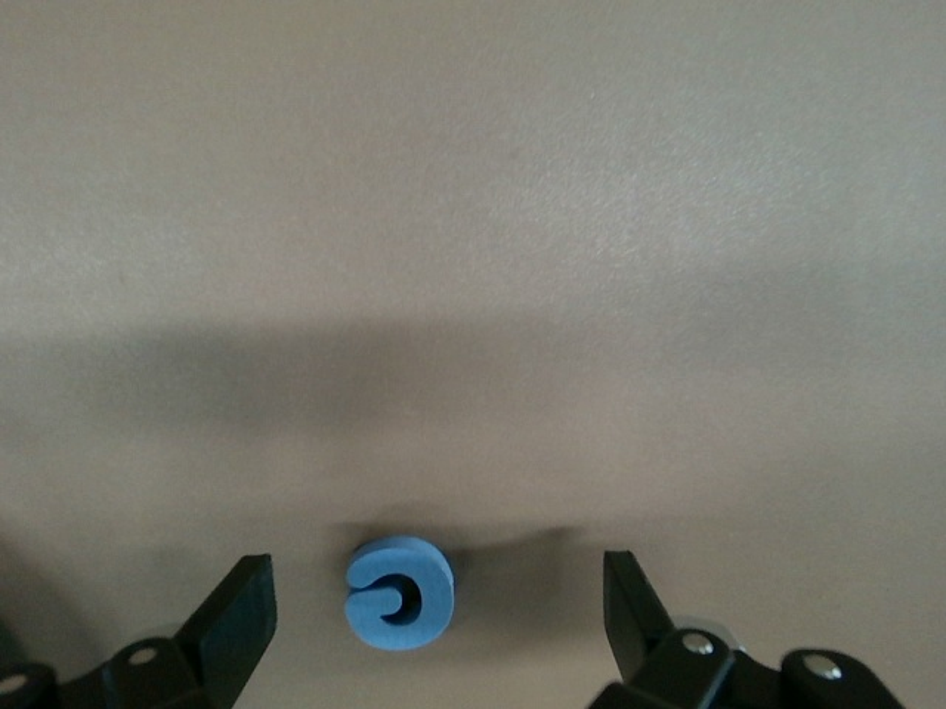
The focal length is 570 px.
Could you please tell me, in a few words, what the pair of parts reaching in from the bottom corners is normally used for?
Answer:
Grasping and picking up objects
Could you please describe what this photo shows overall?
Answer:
A small blue piece shaped like a letter G lies on a plain beige-grey surface with a slight sheen. Two black gripper fingers reach in from the bottom corners, one on each side of it. Soft shadows fall across the surface, and the rest of it is empty.
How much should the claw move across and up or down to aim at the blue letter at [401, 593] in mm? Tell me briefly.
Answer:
11 mm left and 9 mm down, then it's aligned.
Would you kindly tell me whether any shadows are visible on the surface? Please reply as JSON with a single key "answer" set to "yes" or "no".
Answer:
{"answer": "yes"}
